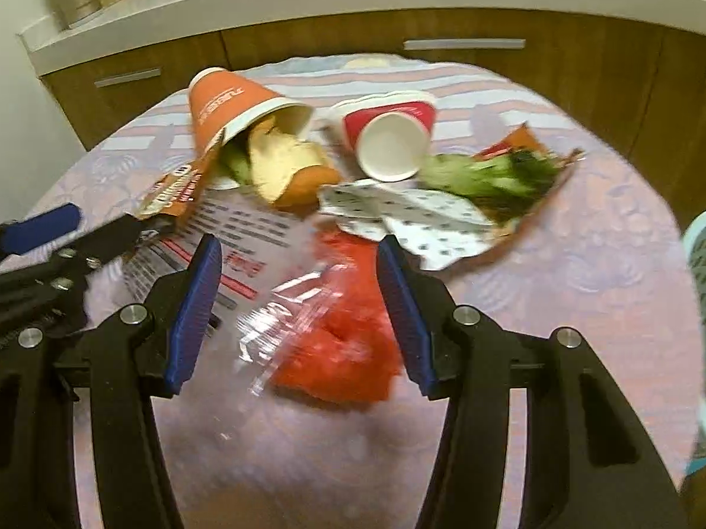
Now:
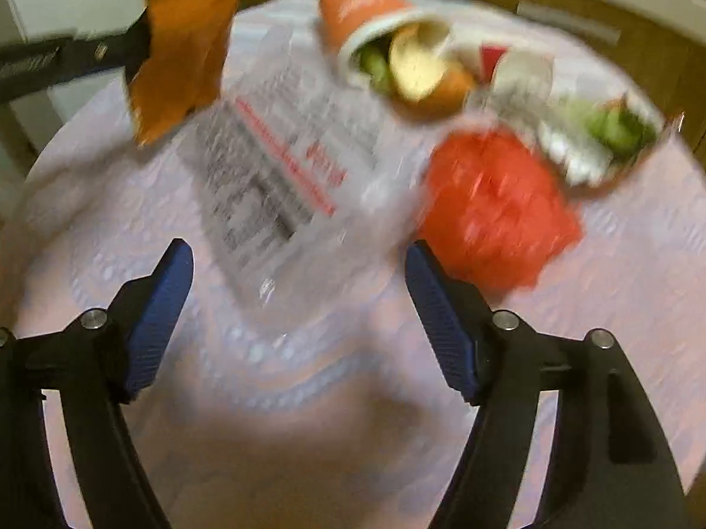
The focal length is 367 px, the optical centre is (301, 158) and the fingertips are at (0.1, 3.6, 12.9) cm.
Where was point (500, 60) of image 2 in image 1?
[365, 129]
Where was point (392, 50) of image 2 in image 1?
[251, 148]
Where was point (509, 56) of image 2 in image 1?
[375, 122]
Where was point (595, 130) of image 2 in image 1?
[480, 188]
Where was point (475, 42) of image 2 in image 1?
[340, 114]
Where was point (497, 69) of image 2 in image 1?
[362, 141]
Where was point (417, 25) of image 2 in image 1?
[273, 116]
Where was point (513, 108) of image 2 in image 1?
[362, 198]
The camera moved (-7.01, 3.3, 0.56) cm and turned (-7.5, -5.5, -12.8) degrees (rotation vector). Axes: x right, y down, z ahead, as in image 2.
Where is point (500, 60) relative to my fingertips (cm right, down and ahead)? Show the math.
Match in image 1: (365, 129)
Lens distortion: too large to triangulate
Depth by eye ≈ 22.1 cm
Right of the camera ≈ 13.8 cm
Down from the camera ≈ -6.8 cm
Offset = (right, down, depth) - fingertips = (13.8, -6.8, 22.1) - (0.1, 3.6, 12.9) = (13.7, -10.4, 9.2) cm
Between the fingers? no
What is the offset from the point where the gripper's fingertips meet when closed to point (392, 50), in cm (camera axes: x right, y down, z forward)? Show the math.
Match in image 1: (251, 148)
Lens distortion: small
Corrected for the turn = (251, 148) rotated by (7.5, 5.5, 12.8) degrees = (295, 93)
Parallax in x = 295 - 392 = -97 px
Pixels from centre = 295 - 301 = -6 px
Depth = (focal length · move right - pixels from centre · move ahead) / parallax = (367 · (-7.01) - (-6) · 0.56) / (-97) = (-2572.67 - (-3.36)) / (-97) = -2569.31 / (-97) = 26.5 cm
Right of the camera ≈ 6.9 cm
Down from the camera ≈ -8.2 cm
Offset = (right, down, depth) - fingertips = (6.9, -8.2, 26.5) - (0.1, 3.6, 12.9) = (6.8, -11.8, 13.6) cm
Between the fingers? no
